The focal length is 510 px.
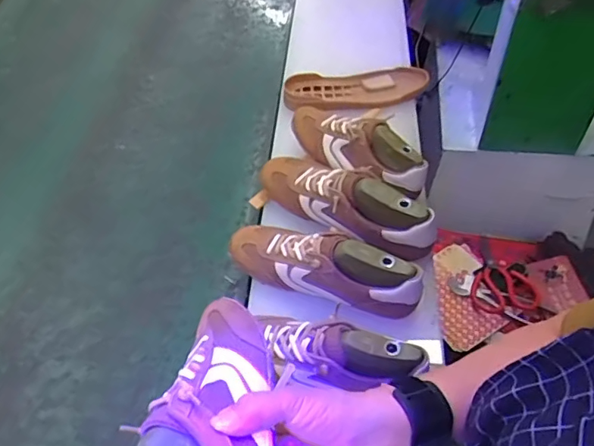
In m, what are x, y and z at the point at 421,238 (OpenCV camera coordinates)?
(0.160, 0.020, 0.668)

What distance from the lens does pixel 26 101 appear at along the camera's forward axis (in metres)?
1.08

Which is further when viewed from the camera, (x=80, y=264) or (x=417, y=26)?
(x=417, y=26)

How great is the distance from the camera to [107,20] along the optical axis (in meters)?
1.32

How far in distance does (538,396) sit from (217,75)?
40.23 inches

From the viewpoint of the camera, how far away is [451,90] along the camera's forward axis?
1095 mm

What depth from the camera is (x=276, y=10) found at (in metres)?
1.29

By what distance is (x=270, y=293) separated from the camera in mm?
722

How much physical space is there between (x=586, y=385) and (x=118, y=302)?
2.095 feet

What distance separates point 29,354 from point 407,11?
1.14m

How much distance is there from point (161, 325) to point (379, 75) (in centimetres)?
59.8

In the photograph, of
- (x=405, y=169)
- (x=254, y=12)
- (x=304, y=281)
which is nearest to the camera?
(x=304, y=281)

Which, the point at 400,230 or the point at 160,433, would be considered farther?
the point at 400,230

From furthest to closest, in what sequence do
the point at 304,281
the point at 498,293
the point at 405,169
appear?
the point at 498,293
the point at 405,169
the point at 304,281

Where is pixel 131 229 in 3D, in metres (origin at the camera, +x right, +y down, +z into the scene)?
(-0.282, 0.011, 0.850)

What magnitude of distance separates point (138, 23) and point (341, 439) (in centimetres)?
120.5

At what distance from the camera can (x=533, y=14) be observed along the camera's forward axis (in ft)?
2.39

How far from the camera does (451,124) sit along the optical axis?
40.48 inches

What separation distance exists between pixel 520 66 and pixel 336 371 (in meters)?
0.58

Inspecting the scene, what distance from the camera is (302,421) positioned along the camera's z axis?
35.8 centimetres

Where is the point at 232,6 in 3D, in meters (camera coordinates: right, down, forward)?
(-0.173, -0.583, 1.362)

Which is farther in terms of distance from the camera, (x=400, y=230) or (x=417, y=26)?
(x=417, y=26)

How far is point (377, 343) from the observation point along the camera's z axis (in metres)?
0.55
